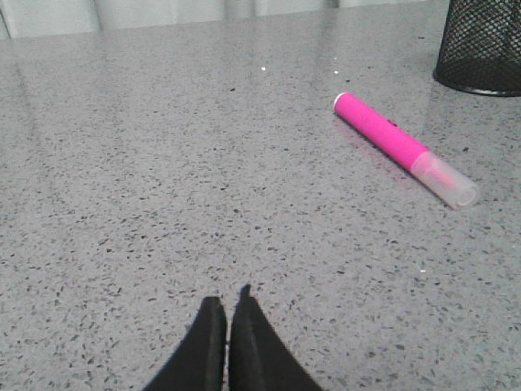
[request] Is the bin @ (483, 47) less than 0.48 m from where the fingers end? Yes or no?
[reply] Yes
[request] Operator question: is the pen @ (404, 149) on the right of the gripper? Yes or no?
[reply] Yes
[request] how far do I still have to push forward to be even with the pen @ (404, 149)
Answer in m.
[reply] 0.154 m
